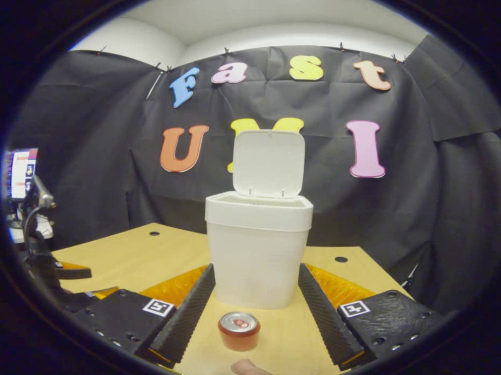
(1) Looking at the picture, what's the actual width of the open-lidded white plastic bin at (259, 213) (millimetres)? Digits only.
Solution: 188
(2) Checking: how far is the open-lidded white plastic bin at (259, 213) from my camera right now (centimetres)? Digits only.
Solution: 28.2
